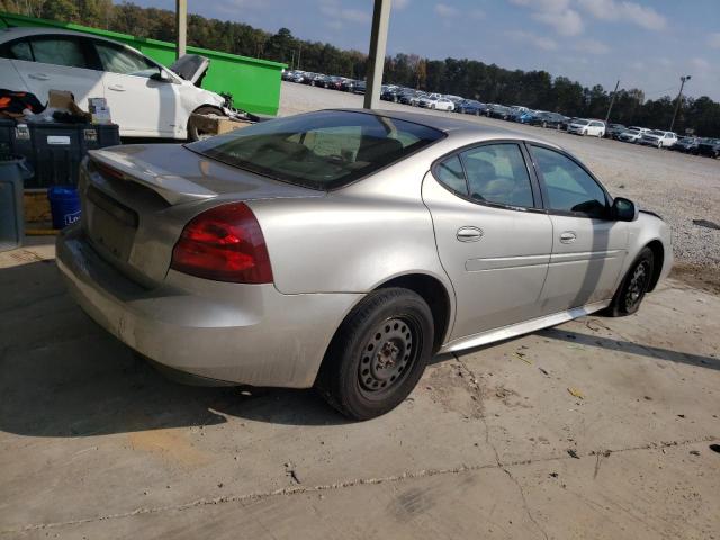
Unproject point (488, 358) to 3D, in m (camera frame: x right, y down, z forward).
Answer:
(0.88, 0.60, 3.95)

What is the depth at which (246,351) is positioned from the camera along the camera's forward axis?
7.89 ft

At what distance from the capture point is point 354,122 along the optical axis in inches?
139

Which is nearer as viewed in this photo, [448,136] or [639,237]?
[448,136]

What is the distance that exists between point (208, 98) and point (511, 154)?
659 cm

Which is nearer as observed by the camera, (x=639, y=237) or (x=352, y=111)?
(x=352, y=111)

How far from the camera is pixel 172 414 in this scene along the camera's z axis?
285 centimetres

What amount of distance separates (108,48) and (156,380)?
21.8ft

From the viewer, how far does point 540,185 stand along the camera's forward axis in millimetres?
3717

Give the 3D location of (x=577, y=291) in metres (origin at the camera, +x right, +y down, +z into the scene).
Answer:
(1.56, 0.16, 4.13)

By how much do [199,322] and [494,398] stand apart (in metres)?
1.91

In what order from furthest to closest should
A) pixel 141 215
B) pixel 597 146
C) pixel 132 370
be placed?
pixel 597 146
pixel 132 370
pixel 141 215

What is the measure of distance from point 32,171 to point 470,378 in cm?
399

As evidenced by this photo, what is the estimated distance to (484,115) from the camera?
2264 inches

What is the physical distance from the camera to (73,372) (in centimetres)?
306

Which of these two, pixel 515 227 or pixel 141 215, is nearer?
pixel 141 215

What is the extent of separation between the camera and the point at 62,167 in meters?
5.52

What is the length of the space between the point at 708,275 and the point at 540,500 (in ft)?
19.0

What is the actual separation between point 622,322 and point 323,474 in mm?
3476

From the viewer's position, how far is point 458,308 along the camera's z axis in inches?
125

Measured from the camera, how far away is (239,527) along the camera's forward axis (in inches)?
87.5

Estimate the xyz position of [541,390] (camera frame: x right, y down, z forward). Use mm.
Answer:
(1140, 759, 3627)

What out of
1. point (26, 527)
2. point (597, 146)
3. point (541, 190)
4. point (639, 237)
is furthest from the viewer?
point (597, 146)
